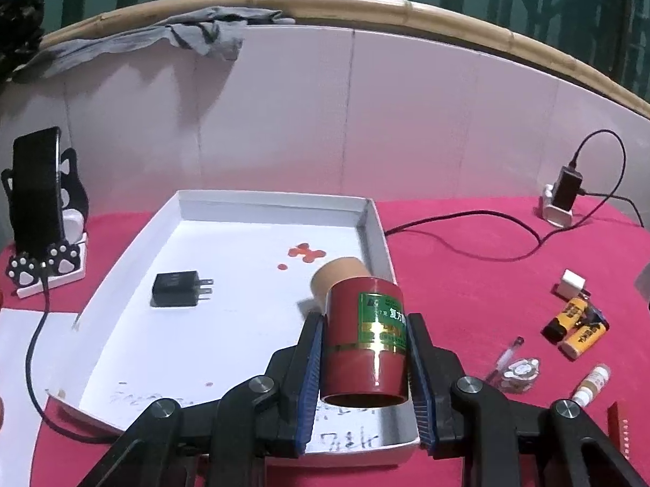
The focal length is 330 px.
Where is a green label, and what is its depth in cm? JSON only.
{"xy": [364, 339], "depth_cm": 9.7}
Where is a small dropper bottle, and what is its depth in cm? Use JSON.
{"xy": [593, 382], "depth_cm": 21.6}
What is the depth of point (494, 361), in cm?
26.1
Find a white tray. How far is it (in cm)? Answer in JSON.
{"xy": [238, 208], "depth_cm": 39.2}
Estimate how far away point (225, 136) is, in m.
0.38
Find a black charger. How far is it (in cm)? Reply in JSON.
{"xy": [179, 289], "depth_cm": 25.6}
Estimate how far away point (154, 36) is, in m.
0.28
